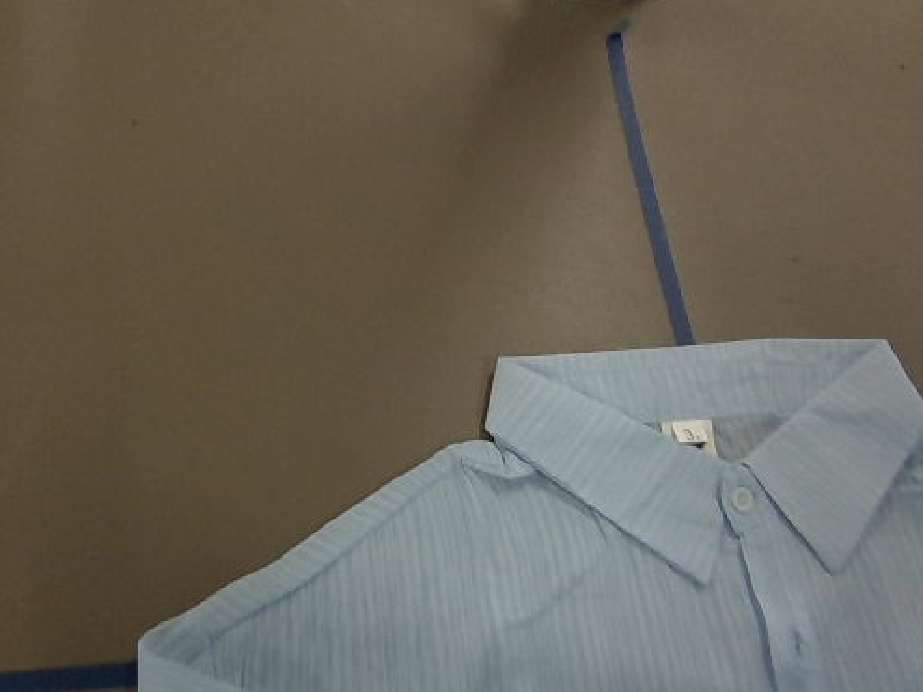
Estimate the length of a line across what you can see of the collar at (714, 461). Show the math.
Real size ≈ 18.9 cm
Opposite edges: (545, 474), (911, 448)
Size in pixels = sqrt((911 - 545)^2 + (474 - 448)^2) = 367 px
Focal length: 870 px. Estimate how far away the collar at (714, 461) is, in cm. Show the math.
Distance from the camera = focal length * real size / size in pixels = 870 * 18.9 / 367 = 44.8 cm
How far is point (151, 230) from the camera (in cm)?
44.9
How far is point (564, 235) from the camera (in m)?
0.470
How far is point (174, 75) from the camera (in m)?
0.487
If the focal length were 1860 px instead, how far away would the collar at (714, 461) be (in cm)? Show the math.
Distance from the camera = focal length * real size / size in pixels = 1860 * 18.9 / 367 = 95.8 cm
